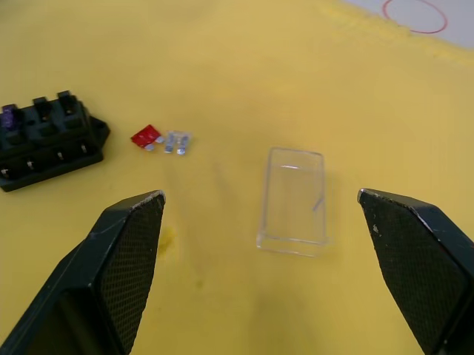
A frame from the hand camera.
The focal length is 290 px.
Question: How much jaw opening does the red fuse require?
Answer: 1.7 centimetres, roughly.

Question: distance camera the red fuse
Answer: It's about 21.0 centimetres away.

